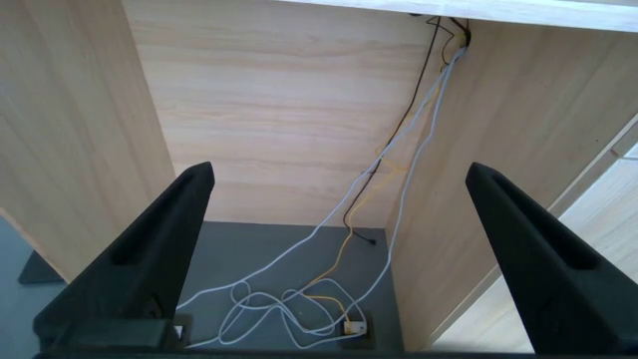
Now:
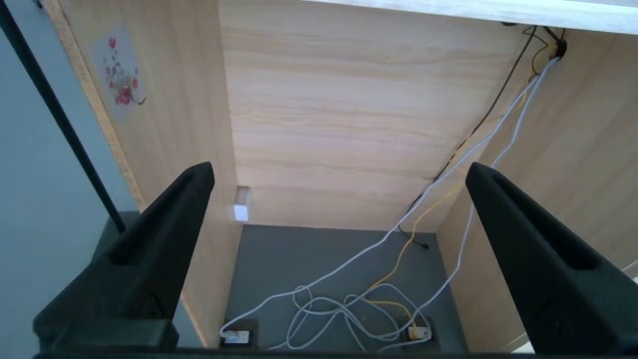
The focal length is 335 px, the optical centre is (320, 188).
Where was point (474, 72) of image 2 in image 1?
[388, 63]
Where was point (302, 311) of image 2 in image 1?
[238, 306]
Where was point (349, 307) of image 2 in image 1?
[286, 302]
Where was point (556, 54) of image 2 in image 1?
[465, 44]
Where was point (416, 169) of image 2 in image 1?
[351, 163]
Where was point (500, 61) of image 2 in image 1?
[413, 52]
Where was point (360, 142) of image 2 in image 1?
[289, 135]
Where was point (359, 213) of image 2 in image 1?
[303, 209]
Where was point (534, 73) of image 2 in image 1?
[445, 63]
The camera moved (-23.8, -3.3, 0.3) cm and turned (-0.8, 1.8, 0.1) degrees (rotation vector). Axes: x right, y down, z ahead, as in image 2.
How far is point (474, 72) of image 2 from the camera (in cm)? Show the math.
In image 1: (388, 63)
Lens distortion: small
With the camera's turn undone = (388, 63) rotated by (0.8, -1.8, -0.1) degrees = (377, 58)
Disparity in x = 377 - 474 = -97 px
Pixels from centre = 377 - 320 = 57 px
Depth = (focal length · move right - pixels from centre · move ahead) / disparity = (335 · (-23.8) - 57 · 0.3) / (-97) = (-7973 - 17.1) / (-97) = -7990.1 / (-97) = 82.4 cm
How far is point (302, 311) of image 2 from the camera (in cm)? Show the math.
In image 1: (238, 306)
Lens distortion: small
With the camera's turn undone = (238, 306) rotated by (0.8, -1.8, -0.1) degrees = (227, 302)
Disparity in x = 227 - 302 = -75 px
Pixels from centre = 227 - 320 = -93 px
Depth = (focal length · move right - pixels from centre · move ahead) / disparity = (335 · (-23.8) - (-93) · 0.3) / (-75) = (-7973 - (-27.9)) / (-75) = -7945.1 / (-75) = 105.9 cm
